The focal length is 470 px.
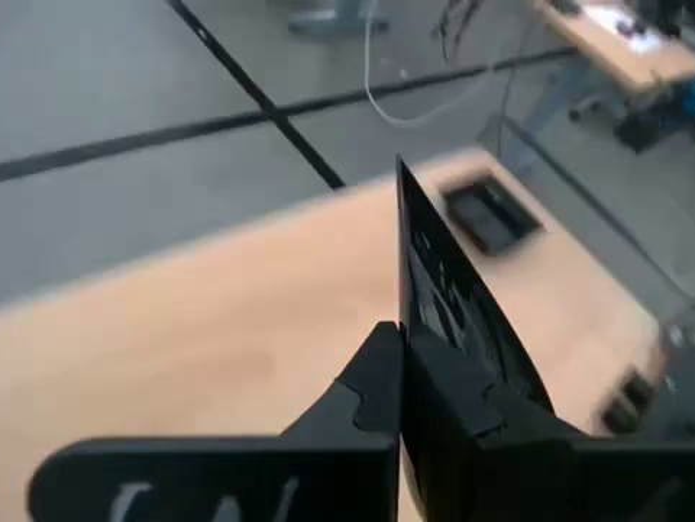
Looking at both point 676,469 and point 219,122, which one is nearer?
point 676,469

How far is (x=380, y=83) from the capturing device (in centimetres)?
228.5

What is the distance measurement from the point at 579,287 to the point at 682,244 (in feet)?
8.363

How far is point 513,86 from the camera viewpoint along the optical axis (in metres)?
2.648

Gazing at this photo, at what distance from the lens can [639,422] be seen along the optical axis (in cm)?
43.8

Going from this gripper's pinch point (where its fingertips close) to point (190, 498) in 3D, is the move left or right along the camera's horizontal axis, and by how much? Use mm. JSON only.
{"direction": "left", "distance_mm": 25}

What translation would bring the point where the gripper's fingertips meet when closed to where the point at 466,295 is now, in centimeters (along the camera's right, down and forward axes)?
(1.5, -1.2, 0.2)

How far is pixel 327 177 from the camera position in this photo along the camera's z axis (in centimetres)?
177.2

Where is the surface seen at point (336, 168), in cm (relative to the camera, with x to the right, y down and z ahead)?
(-4.1, -35.3, 180.8)

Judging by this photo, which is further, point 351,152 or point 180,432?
point 351,152

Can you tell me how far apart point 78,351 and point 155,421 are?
0.042m

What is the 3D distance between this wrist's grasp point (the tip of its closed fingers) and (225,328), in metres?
0.129

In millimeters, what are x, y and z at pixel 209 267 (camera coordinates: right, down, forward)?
(-68, 3, 233)

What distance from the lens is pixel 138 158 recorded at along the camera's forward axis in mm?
1512

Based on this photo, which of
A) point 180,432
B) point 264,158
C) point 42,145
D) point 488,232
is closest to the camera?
point 180,432

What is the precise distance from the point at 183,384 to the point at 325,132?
1808 mm

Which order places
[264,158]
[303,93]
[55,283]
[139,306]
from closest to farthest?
[139,306] < [55,283] < [264,158] < [303,93]

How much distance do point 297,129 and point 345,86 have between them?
1.485ft

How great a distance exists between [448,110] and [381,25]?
722mm

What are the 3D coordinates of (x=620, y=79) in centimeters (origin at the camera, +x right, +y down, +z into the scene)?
(79.8, -53.1, 133.9)

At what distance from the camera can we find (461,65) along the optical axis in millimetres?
2649

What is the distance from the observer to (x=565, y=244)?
1.132 ft

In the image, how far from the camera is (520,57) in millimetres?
2883

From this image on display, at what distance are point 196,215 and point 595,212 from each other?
1852 mm

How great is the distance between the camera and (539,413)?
2.46 inches

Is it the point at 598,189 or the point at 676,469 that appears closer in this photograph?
the point at 676,469

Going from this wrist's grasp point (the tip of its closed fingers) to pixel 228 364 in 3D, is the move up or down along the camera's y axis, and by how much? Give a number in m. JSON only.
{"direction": "down", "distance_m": 0.025}
